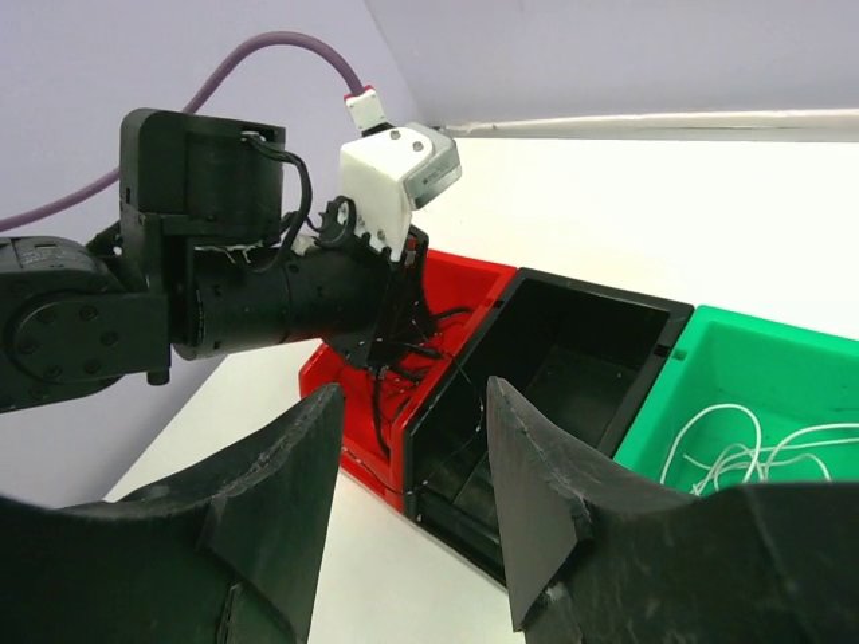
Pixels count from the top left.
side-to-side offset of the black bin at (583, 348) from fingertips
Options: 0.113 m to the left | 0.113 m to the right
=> 0.113 m to the right
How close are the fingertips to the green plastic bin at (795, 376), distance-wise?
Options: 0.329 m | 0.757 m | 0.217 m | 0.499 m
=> 0.217 m
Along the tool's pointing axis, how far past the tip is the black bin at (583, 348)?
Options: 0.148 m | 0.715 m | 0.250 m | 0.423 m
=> 0.148 m
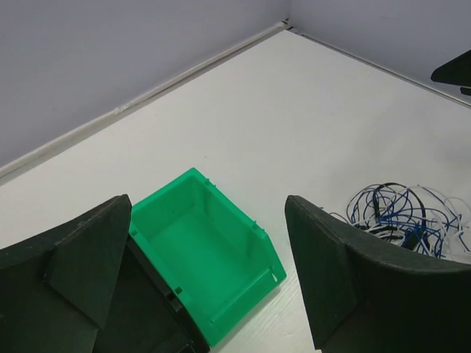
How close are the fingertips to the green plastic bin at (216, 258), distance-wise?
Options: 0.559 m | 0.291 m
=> 0.291 m
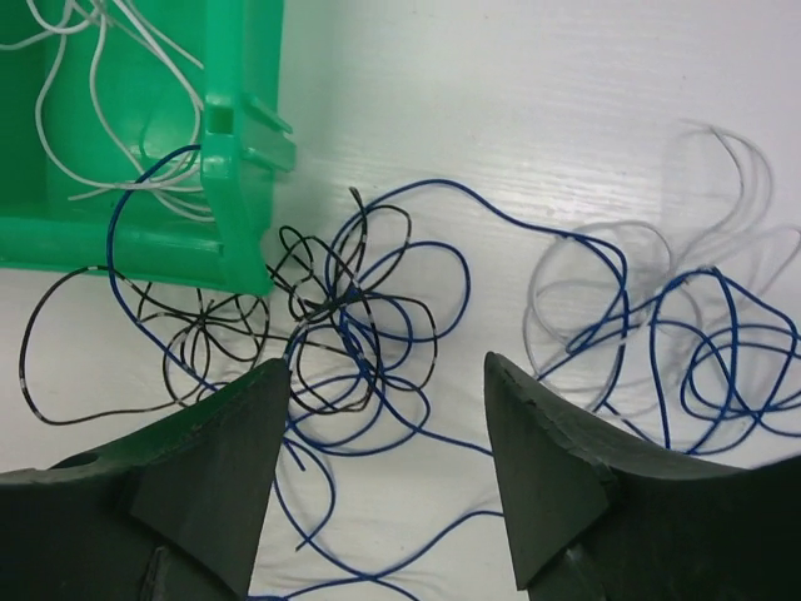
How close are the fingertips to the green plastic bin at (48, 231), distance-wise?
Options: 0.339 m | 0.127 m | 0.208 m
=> 0.127 m
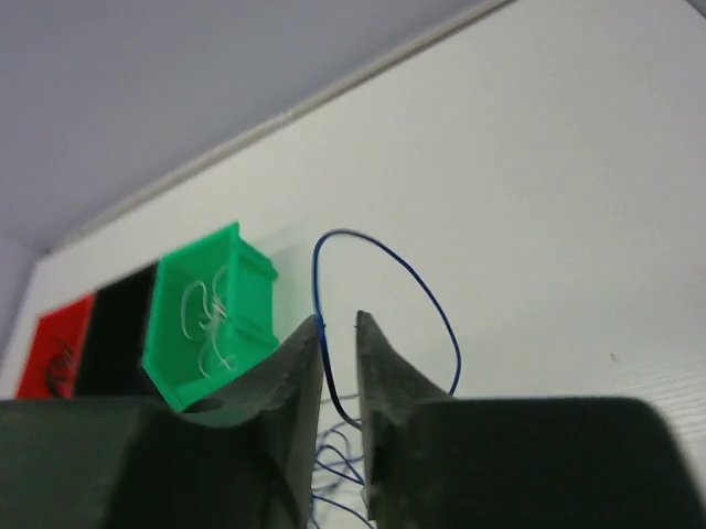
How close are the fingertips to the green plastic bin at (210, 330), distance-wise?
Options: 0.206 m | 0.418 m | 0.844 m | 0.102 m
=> 0.418 m
